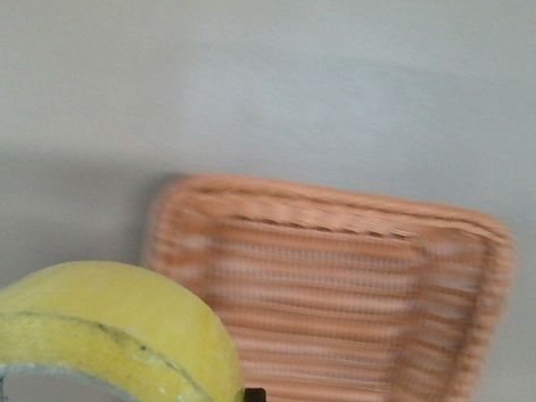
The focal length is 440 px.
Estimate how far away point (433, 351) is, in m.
0.329
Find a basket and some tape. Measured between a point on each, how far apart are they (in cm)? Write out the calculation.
Basket: pixel (359, 318), depth ≈ 35.1 cm
Tape: pixel (75, 370), depth ≈ 10.6 cm
Difference across the image ≈ 13.2 cm
Depth difference = 35.1 - 10.6 = 24.5 cm
Distance = √(difference across the image² + depth difference²) = √(13.2² + 24.5²) = 27.8 cm
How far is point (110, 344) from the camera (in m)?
0.104
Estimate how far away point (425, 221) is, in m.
0.286
